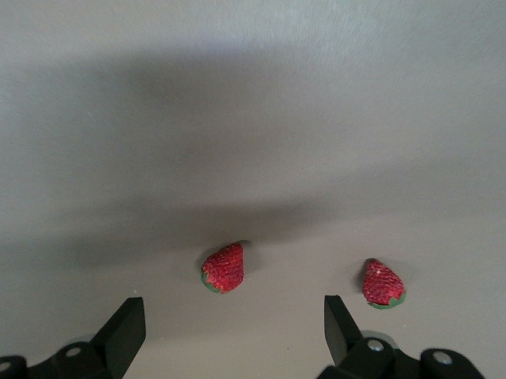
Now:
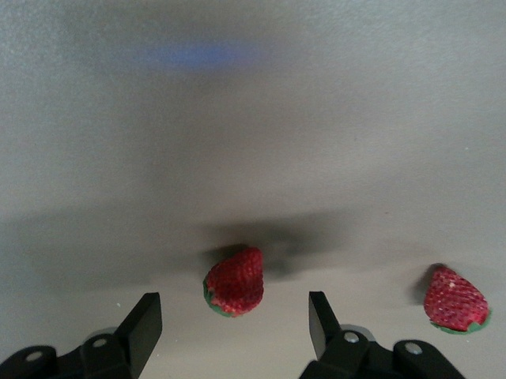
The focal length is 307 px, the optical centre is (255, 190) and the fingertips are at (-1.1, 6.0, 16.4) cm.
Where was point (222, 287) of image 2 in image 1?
[214, 269]
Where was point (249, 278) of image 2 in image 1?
[233, 264]
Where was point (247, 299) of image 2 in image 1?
[232, 279]
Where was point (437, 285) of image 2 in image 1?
[369, 273]
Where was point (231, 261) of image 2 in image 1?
[220, 252]
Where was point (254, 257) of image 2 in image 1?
[237, 250]
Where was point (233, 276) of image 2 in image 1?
[222, 262]
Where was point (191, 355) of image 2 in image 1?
[187, 339]
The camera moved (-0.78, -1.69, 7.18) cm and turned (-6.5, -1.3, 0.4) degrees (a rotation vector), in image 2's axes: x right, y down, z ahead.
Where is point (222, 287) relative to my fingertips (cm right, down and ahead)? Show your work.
In image 1: (214, 269)
Lens distortion: small
Corrected for the turn = (214, 269) rotated by (6.5, 1.3, -0.4) degrees = (222, 233)
Disparity in y = 233 - 287 = -54 px
Pixels from centre = 233 - 190 = 43 px
Depth = (focal length × move down - pixels from centre × move ahead) / disparity = (307 × (-1.69) - 43 × 7.18) / (-54) = (-518.83 - 308.74) / (-54) = -827.57 / (-54) = 15.3 cm
Right of the camera = (x - centre x) × depth / focal length = (222 - 255) × 15.3 / 307 = -1.6 cm
Down from the camera = (y - centre y) × depth / focal length = (287 - 190) × 15.3 / 307 = 4.8 cm
Offset = (right, down, depth) - fingertips = (-1.6, 4.8, 15.3) - (-1.1, 6.0, 16.4) = (-0.5, -1.2, -1.1) cm
If I closed now, would that point be between the fingertips? maybe
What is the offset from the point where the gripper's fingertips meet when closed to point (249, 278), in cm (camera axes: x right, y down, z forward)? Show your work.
In image 1: (233, 264)
Lens distortion: small
Corrected for the turn = (233, 264) rotated by (6.5, 1.3, -0.4) degrees = (241, 228)
Disparity in y = 228 - 278 = -50 px
Pixels from centre = 228 - 190 = 38 px
Depth = (focal length × move down - pixels from centre × move ahead) / disparity = (307 × (-1.69) - 38 × 7.18) / (-50) = (-518.83 - 272.84) / (-50) = -791.67 / (-50) = 15.8 cm
Right of the camera = (x - centre x) × depth / focal length = (249 - 255) × 15.8 / 307 = -0.3 cm
Down from the camera = (y - centre y) × depth / focal length = (278 - 190) × 15.8 / 307 = 4.5 cm
Offset = (right, down, depth) - fingertips = (-0.3, 4.5, 15.8) - (-1.1, 6.0, 16.4) = (0.8, -1.5, -0.6) cm
If I closed now, would that point be between the fingertips? maybe
